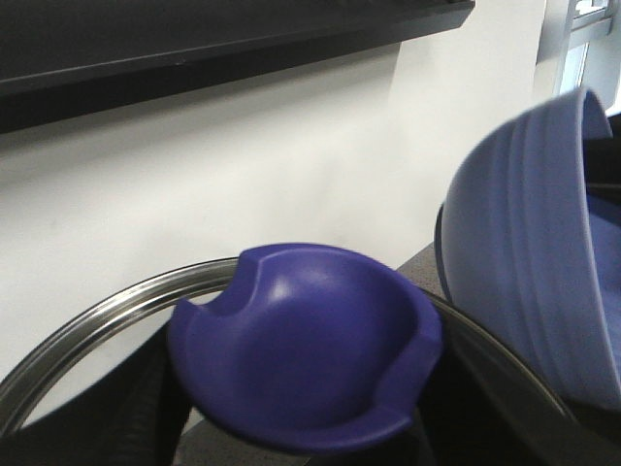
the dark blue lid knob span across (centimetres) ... 5.0
